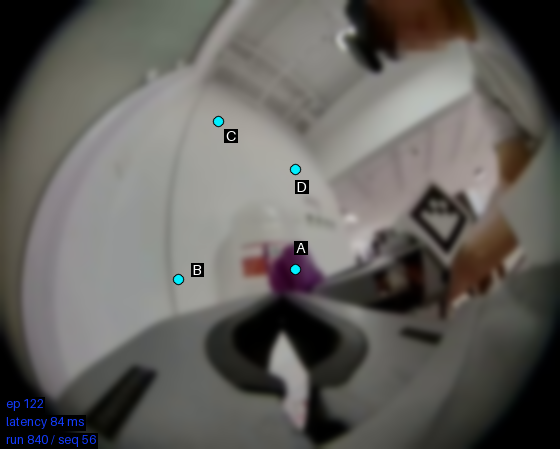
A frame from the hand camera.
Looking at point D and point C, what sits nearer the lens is point C.
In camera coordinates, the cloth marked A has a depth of 14.9 cm.
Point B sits 38.7 cm from the camera.
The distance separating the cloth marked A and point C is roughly 122.6 cm.
